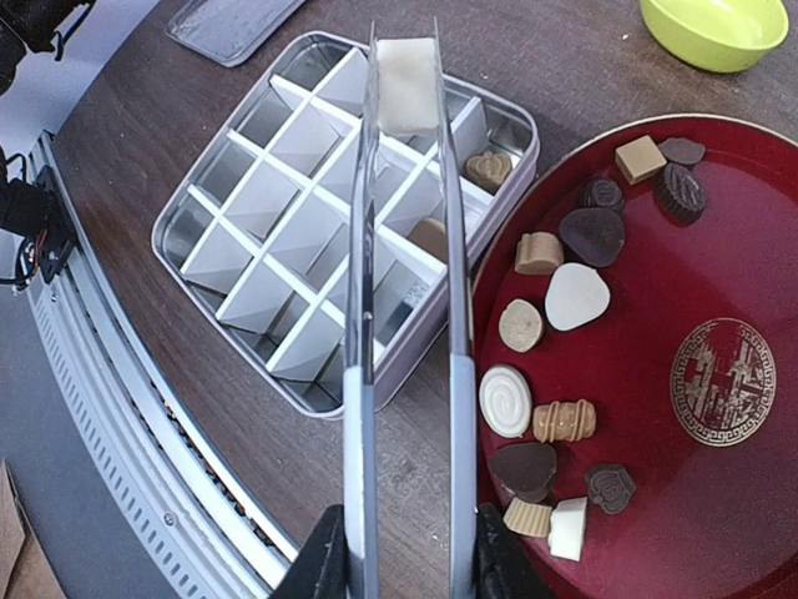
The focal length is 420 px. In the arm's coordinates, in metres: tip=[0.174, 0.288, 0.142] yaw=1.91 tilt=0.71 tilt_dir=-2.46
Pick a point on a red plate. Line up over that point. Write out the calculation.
Red plate: pixel (700, 321)
Where the gripper would land: (411, 522)
Error right in the image ~ 0.128 m
Error up in the image ~ 0.062 m
Image right, in the arm's axes = (cos(yaw), sin(yaw)) = (cos(1.91), sin(1.91)) = (-0.333, 0.943)
Image up, in the arm's axes = (-sin(yaw), cos(yaw)) = (-0.943, -0.333)
Move = error right * image right + error up * image up = 0.128 * (-0.333, 0.943) + 0.062 * (-0.943, -0.333) = (-0.101, 0.100) m
Goal = tip + move = (0.174, 0.288) + (-0.101, 0.100) = (0.073, 0.388) m
Length of the move = sqrt((-0.101)**2 + 0.100**2) = 0.142 m
Lined up to begin with (within 0.02 m)? 0.142 >= 0.02, so no
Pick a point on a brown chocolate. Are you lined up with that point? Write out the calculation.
Brown chocolate: pixel (611, 486)
Where the gripper would land: (411, 522)
Error right in the image ~ 0.069 m
Error up in the image ~ -0.019 m (measured in the arm's xy plane; from this camera angle, the point appears above the landing spot)
Image right, in the arm's axes = (cos(yaw), sin(yaw)) = (cos(1.91), sin(1.91)) = (-0.333, 0.943)
Image up, in the arm's axes = (-sin(yaw), cos(yaw)) = (-0.943, -0.333)
Move = error right * image right + error up * image up = 0.069 * (-0.333, 0.943) + (-0.019) * (-0.943, -0.333) = (-0.005, 0.071) m
Goal = tip + move = (0.174, 0.288) + (-0.005, 0.071) = (0.169, 0.359) m
Length of the move = sqrt((-0.005)**2 + 0.071**2) = 0.071 m
Lined up (within 0.02 m)? 0.071 >= 0.02, so no
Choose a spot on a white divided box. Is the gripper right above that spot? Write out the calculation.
White divided box: pixel (220, 233)
Where the gripper would land: (411, 522)
Error right in the image ~ -0.141 m
Error up in the image ~ 0.126 m
Image right, in the arm's axes = (cos(yaw), sin(yaw)) = (cos(1.91), sin(1.91)) = (-0.333, 0.943)
Image up, in the arm's axes = (-sin(yaw), cos(yaw)) = (-0.943, -0.333)
Move = error right * image right + error up * image up = -0.141 * (-0.333, 0.943) + 0.126 * (-0.943, -0.333) = (-0.072, -0.175) m
Goal = tip + move = (0.174, 0.288) + (-0.072, -0.175) = (0.102, 0.113) m
Length of the move = sqrt((-0.072)**2 + (-0.175)**2) = 0.189 m
Lined up (within 0.02 m)? 0.189 >= 0.02, so no
